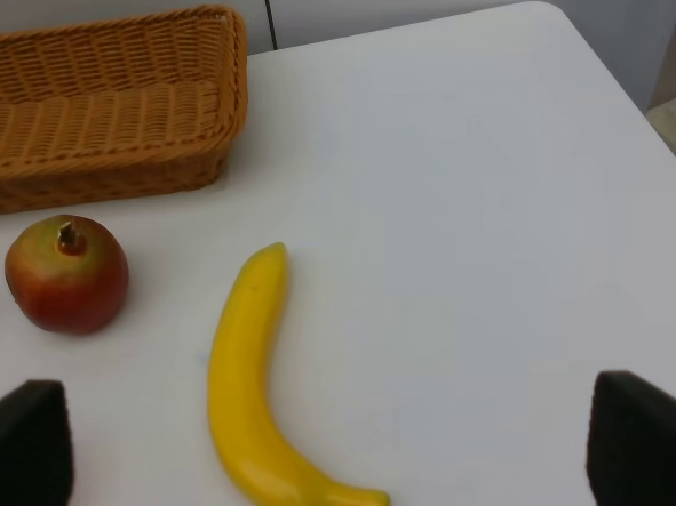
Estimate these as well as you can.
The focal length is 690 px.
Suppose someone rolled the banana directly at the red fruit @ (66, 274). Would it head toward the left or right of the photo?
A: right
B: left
B

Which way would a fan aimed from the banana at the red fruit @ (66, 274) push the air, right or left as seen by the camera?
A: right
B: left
B

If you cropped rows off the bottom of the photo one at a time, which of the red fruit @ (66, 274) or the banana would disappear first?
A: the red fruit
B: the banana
B

